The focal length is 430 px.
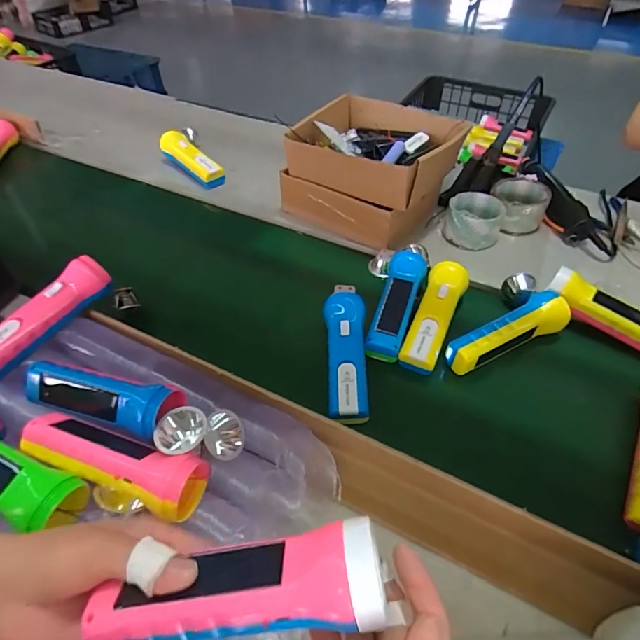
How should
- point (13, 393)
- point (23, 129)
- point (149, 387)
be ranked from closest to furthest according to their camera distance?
point (149, 387) → point (13, 393) → point (23, 129)

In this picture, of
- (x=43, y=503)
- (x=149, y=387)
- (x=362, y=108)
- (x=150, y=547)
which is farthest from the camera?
(x=362, y=108)

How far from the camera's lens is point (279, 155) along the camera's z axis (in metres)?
0.823

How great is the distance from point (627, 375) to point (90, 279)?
641mm

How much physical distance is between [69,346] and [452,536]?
451 mm

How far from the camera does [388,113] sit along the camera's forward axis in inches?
28.57

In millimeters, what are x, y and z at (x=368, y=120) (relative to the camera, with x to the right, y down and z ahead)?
(83, -341, 740)

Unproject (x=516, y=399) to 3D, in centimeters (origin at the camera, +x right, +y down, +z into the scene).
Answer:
(23.5, 9.5, 51.9)

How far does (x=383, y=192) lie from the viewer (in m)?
0.596

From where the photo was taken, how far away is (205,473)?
1.193 feet

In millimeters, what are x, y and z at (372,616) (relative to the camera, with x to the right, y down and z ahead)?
(26, 148, 216)

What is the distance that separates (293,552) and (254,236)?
0.556m

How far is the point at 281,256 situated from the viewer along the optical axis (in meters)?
0.698

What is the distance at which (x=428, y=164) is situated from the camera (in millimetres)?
574

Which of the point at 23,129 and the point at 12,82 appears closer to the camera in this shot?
the point at 23,129

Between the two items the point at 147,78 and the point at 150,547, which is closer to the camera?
the point at 150,547

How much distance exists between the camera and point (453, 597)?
0.346 m

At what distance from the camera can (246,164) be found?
2.764 ft

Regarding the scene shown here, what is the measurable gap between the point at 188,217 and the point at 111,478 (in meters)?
0.531

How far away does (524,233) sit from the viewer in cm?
69.0

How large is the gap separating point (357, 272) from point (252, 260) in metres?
0.178

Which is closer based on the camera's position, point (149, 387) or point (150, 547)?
point (150, 547)

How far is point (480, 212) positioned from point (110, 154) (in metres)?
0.719
